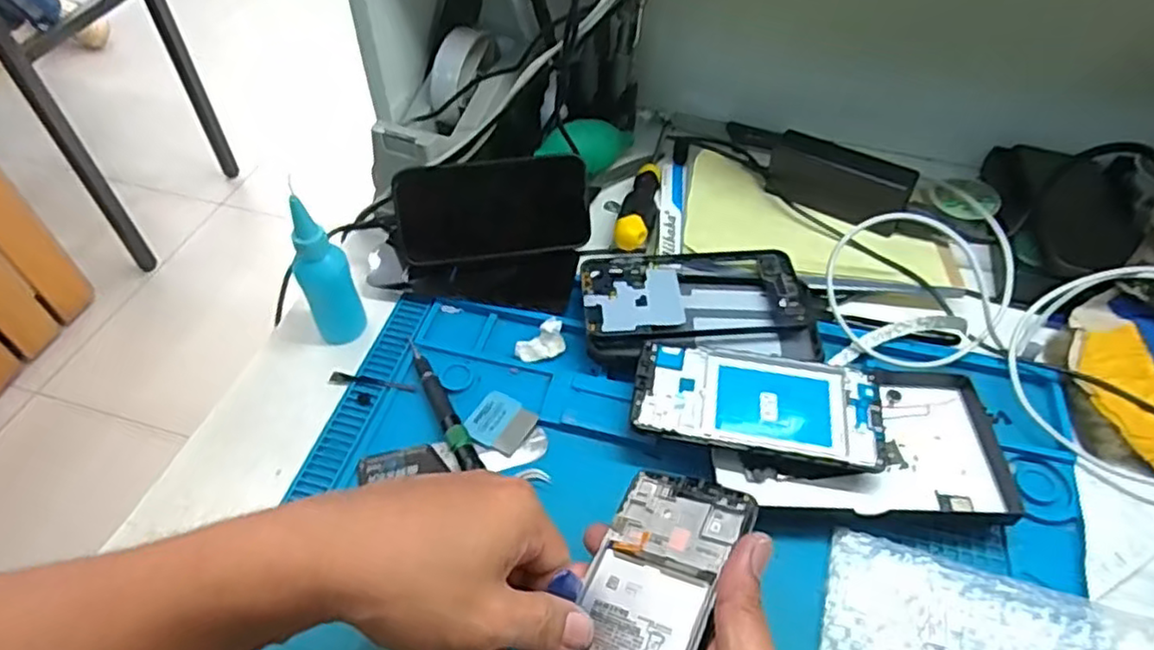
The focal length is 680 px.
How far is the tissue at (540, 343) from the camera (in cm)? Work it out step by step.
Edge pixels: (515, 356), (562, 321)
Real span parallel to the image plane ≈ 4.2 cm
Span in pixels = √((562 - 515)² + (356 - 321)²) = 59 px
Distance from the camera = focal length · real span / span in pixels = 680 · 4.2 / 59 = 48.4 cm
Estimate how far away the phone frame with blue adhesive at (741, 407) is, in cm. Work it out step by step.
Edge pixels: (635, 380), (883, 427)
Real span parallel to the image plane ≈ 16.2 cm
Span in pixels = √((883 - 635)² + (427 - 380)²) = 252 px
Distance from the camera = focal length · real span / span in pixels = 680 · 16.2 / 252 = 43.7 cm
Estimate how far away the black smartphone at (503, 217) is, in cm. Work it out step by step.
Edge pixels: (395, 217), (587, 198)
Real span parallel to the image plane ≈ 15.1 cm
Span in pixels = √((587 - 395)² + (217 - 198)²) = 193 px
Distance from the camera = focal length · real span / span in pixels = 680 · 15.1 / 193 = 53.2 cm
